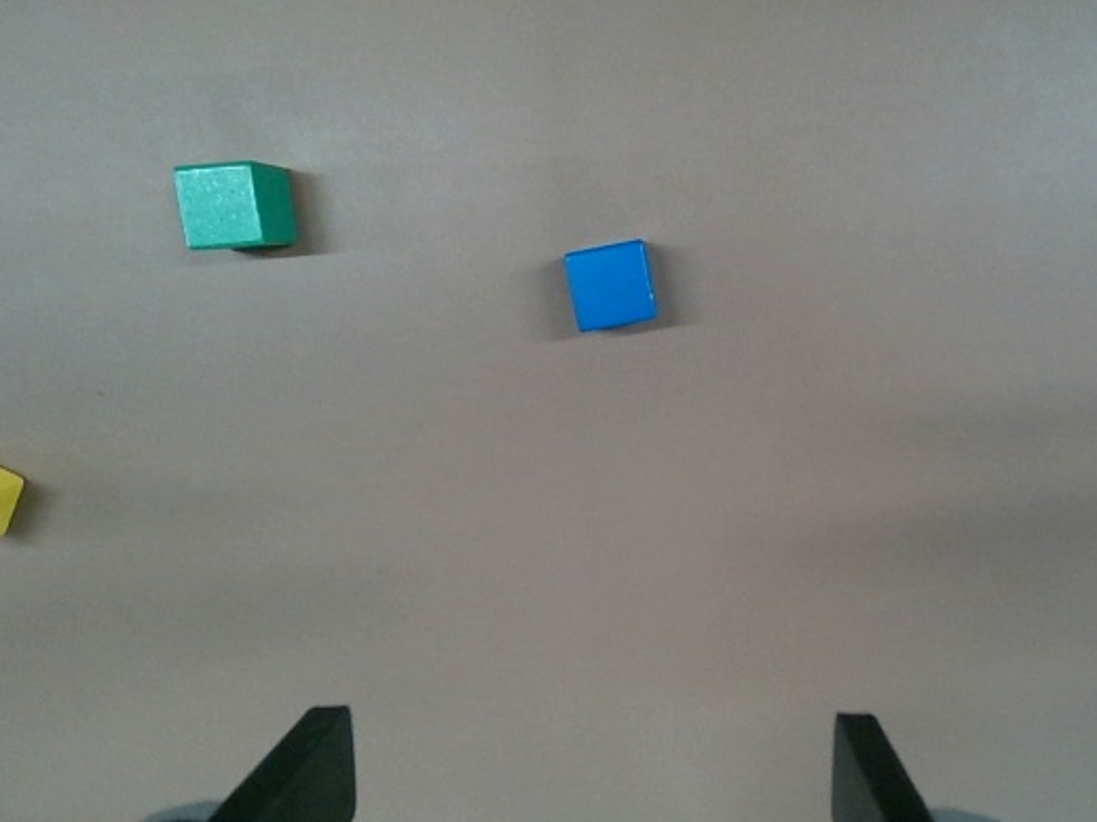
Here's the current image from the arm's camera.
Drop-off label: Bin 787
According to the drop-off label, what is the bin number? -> Bin 787
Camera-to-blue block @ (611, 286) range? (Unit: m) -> 0.507
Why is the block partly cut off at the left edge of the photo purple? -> It isn't purple; the block at the left edge is yellow.
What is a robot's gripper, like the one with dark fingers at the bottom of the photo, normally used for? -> It is normally used for grasping, holding and moving objects.
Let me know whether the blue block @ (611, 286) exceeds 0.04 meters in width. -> Yes.
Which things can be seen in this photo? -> A green block, a blue block, part of a yellow block and two dark gripper fingers are in view on a plain grey surface.
